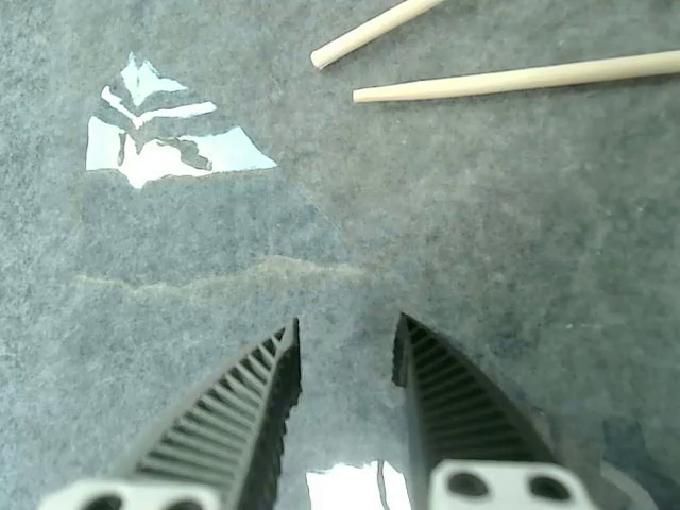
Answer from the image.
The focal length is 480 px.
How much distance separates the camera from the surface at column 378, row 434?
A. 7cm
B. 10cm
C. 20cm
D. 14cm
D. 14cm

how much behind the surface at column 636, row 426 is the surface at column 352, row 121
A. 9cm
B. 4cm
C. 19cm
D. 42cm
B. 4cm

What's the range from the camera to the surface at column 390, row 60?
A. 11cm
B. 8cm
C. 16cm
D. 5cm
C. 16cm

